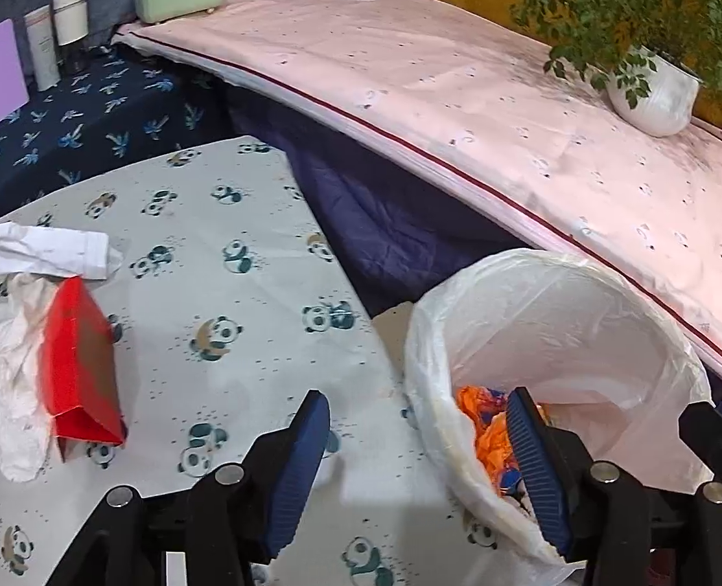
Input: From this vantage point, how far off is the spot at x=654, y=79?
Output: Approximately 420 mm.
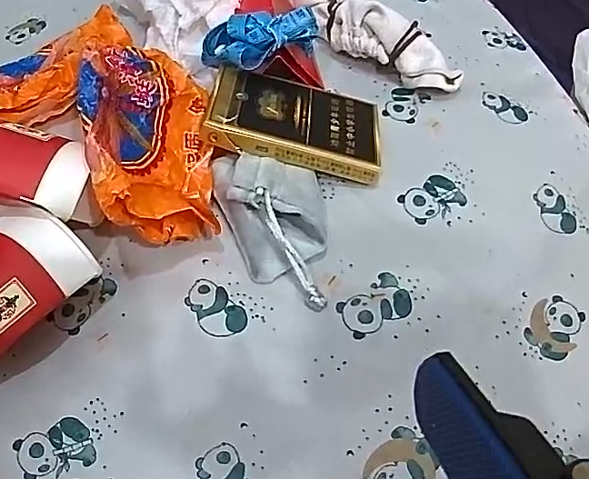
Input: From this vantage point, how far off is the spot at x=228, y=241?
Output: Approximately 275 mm.
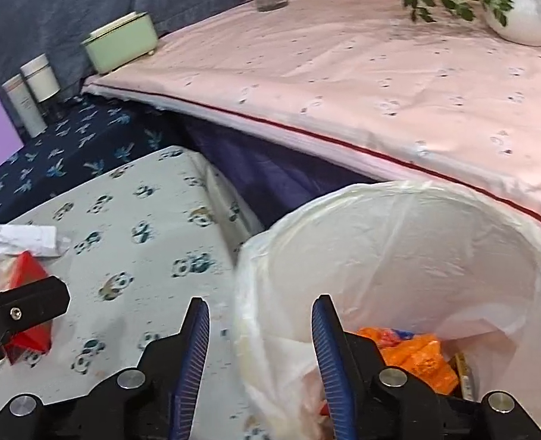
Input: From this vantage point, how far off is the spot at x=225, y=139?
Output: Approximately 805 mm.
